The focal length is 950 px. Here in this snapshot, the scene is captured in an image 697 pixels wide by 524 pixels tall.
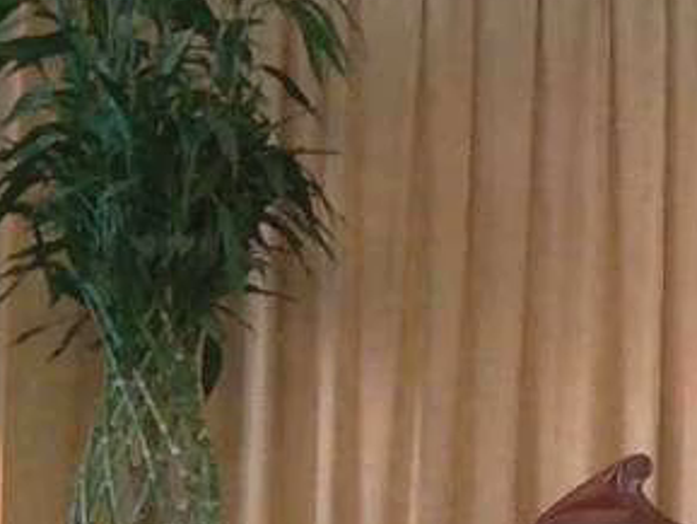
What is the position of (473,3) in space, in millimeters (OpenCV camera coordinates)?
(350, -704, 2654)

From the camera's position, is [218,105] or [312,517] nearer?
[218,105]

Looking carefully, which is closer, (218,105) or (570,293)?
(218,105)

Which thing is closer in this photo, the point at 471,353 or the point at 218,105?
the point at 218,105

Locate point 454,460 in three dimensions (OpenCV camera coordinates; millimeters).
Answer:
(282, 526, 2488)

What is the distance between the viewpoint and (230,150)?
192.7cm

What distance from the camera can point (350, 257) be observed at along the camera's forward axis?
8.636 feet

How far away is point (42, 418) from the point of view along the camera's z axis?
2841mm

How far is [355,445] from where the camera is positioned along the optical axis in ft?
8.379

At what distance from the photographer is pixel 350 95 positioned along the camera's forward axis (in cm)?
270.2

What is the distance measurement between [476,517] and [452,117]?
42.62 inches

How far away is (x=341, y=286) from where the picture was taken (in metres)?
2.634

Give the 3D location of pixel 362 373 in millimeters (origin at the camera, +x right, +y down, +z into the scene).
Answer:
(44, 301, 2583)

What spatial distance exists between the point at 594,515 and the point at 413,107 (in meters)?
1.265

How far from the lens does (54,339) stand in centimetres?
277.3

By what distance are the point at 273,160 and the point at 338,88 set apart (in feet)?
2.352

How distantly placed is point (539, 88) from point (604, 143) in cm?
23.5

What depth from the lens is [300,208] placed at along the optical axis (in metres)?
2.228

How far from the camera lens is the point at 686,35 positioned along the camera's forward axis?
2.481m

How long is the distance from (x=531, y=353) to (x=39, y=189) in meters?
1.230

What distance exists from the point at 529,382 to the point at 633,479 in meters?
0.613
